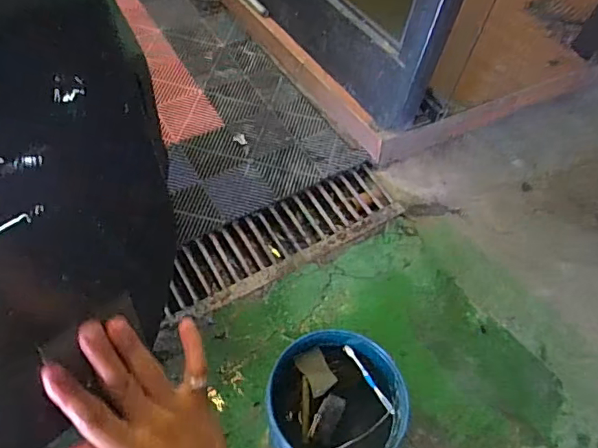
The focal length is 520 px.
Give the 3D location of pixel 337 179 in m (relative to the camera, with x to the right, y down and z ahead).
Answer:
(0.144, -0.164, 1.915)

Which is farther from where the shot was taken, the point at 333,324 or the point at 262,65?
the point at 262,65

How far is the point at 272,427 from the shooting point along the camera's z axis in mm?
1112

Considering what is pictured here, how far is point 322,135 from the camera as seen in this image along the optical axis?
2.025 meters

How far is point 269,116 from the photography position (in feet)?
6.747

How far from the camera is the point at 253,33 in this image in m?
2.237

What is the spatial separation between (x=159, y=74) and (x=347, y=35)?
0.813 meters

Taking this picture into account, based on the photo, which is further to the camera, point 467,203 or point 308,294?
point 467,203

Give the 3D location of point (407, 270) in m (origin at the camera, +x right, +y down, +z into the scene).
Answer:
(0.352, 0.153, 1.688)

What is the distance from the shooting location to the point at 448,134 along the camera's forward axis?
2026 mm

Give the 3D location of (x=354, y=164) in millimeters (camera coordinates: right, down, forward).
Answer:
(209, -227, 1962)

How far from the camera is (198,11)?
2.371 m

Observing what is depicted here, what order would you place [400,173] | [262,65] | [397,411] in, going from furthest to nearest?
[262,65] > [400,173] > [397,411]

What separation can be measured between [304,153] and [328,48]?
42.0 cm

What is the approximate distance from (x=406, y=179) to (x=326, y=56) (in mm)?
568

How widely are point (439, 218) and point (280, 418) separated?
0.982m

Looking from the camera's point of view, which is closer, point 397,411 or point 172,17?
point 397,411

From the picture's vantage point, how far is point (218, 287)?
163.6 centimetres

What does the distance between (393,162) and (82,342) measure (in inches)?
67.74

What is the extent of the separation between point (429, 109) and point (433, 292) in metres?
0.709

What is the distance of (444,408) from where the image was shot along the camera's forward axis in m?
1.443

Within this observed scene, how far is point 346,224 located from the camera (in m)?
1.832

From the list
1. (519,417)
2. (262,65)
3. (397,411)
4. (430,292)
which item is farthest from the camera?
(262,65)
